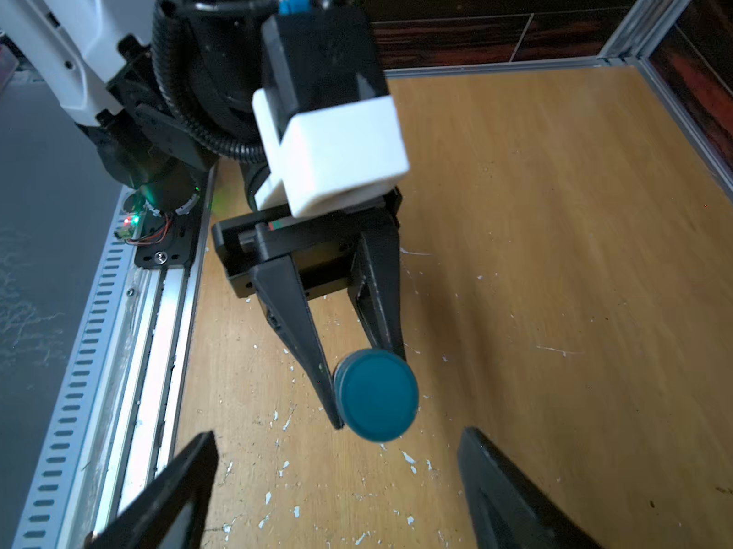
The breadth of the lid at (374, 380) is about 3.3 centimetres.
